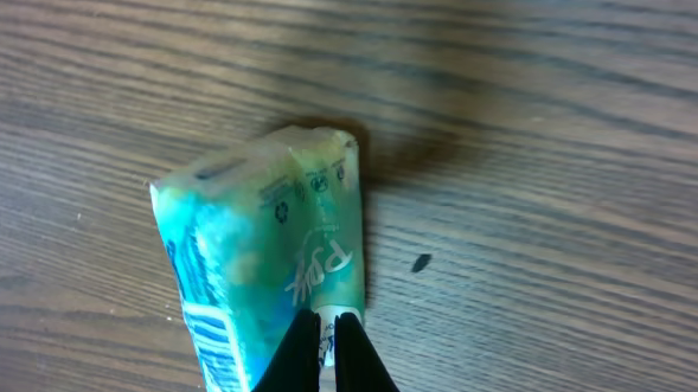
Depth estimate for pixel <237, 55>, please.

4.6in.

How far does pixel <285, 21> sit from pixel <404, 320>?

4.2in.

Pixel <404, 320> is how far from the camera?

5.6in.

